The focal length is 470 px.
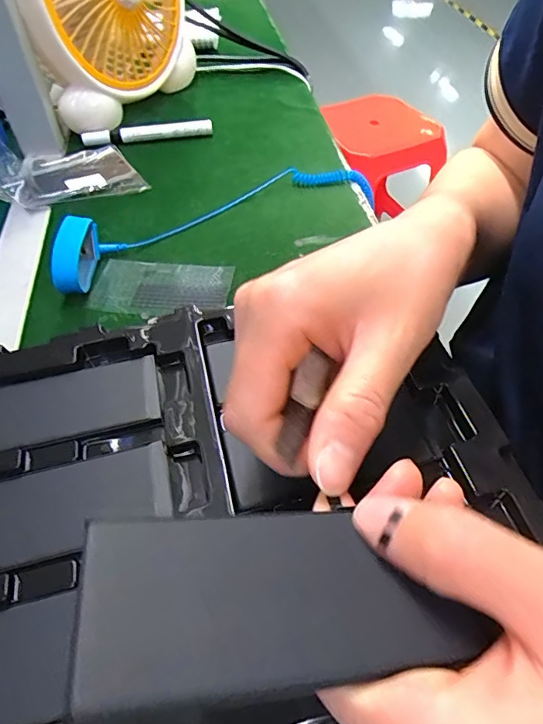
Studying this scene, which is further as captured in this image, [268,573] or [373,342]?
[373,342]

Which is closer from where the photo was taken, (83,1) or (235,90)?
(83,1)

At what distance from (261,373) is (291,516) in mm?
48

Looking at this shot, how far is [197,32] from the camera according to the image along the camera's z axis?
2.171 feet

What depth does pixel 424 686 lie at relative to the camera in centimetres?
10.0

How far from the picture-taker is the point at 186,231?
424mm

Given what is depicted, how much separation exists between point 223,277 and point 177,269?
3.8 cm

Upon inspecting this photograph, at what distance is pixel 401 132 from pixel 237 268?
1050mm

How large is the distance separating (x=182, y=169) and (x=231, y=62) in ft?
0.895

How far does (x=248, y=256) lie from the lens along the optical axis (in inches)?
15.83

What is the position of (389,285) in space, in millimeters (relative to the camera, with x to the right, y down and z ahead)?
(42, -27, 167)

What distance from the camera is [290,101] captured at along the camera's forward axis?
57.9cm

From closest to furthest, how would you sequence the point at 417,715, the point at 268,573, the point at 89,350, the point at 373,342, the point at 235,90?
the point at 417,715
the point at 268,573
the point at 373,342
the point at 89,350
the point at 235,90

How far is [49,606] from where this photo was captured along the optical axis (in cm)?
19.3

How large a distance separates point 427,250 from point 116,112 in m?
0.499

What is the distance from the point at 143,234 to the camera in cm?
43.2

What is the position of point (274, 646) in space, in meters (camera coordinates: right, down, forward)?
(0.001, 0.063, 0.107)

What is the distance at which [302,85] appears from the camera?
0.607 m

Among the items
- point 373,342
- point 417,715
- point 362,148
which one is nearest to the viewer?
point 417,715

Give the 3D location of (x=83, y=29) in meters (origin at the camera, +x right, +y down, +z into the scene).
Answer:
(-0.193, -0.340, 0.479)

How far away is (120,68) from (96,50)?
53 mm

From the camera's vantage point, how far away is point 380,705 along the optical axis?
9.8cm

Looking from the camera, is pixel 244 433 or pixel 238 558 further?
pixel 244 433
